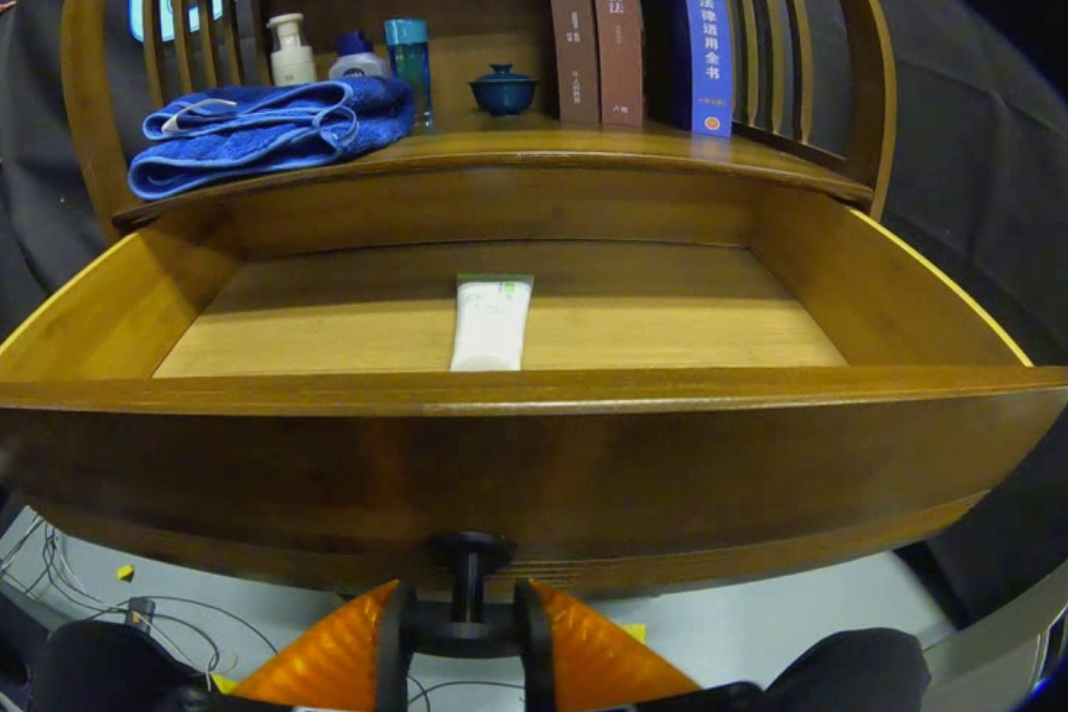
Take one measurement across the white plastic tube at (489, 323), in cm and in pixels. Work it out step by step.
Real span: about 4.4 cm
Edge pixels: (455, 321), (526, 326)
Span in pixels = sqrt((526 - 455)^2 + (326 - 321)^2) = 71 px
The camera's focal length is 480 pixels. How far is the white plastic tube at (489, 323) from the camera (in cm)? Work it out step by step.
Depth = focal length * real span / span in pixels = 480 * 4.4 / 71 = 29.7 cm
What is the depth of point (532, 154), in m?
0.223
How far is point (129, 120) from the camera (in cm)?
23.3
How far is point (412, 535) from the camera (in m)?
0.131
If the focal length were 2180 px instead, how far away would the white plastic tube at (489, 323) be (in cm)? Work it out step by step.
Depth = focal length * real span / span in pixels = 2180 * 4.4 / 71 = 135.1 cm
